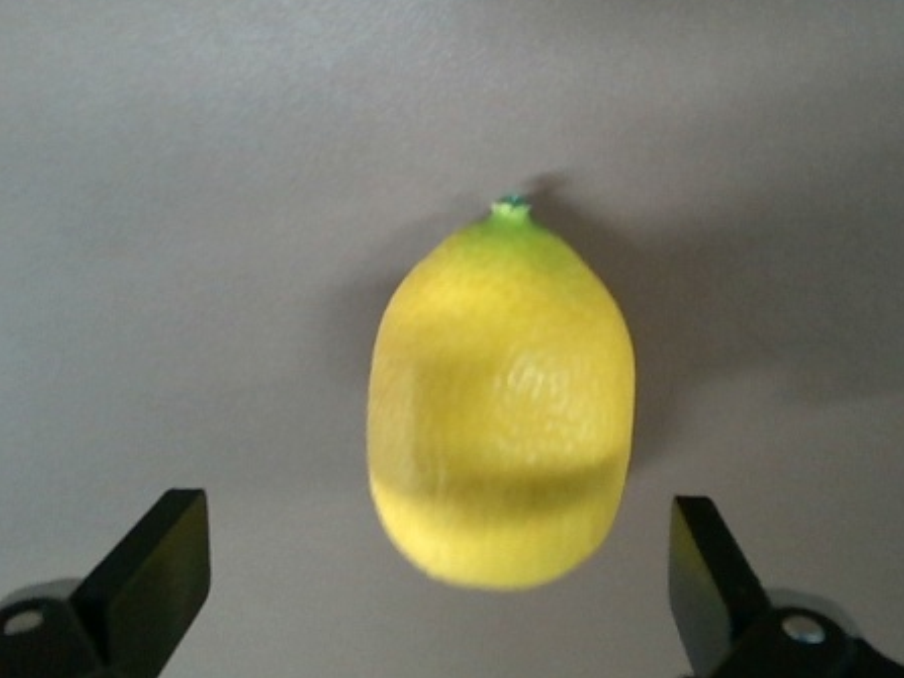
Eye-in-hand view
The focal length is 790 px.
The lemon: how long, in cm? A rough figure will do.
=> 9 cm.
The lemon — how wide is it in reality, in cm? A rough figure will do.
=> 6 cm.
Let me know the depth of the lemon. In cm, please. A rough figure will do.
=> 16 cm.
